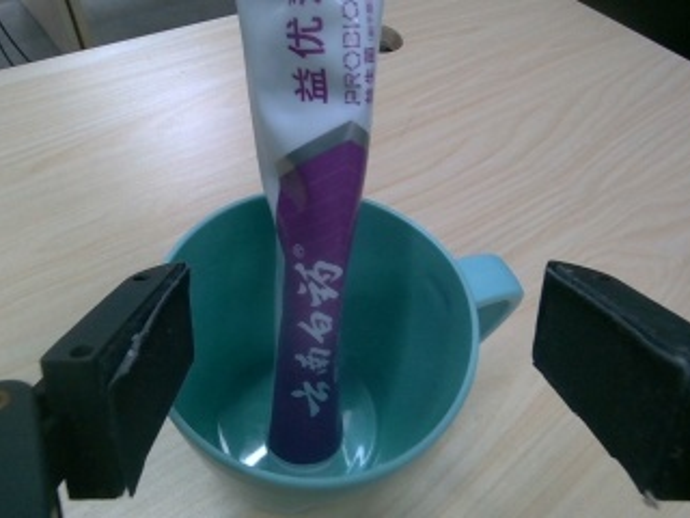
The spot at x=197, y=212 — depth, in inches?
Its depth is about 10.3 in.

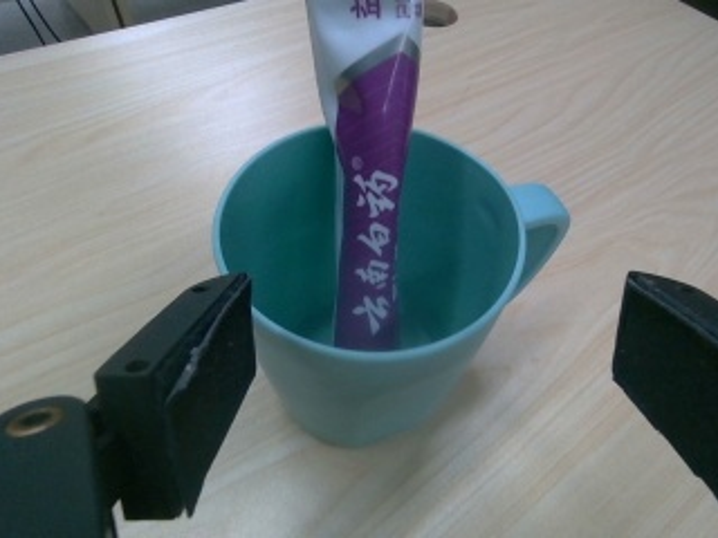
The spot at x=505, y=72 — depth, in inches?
Its depth is about 14.4 in.

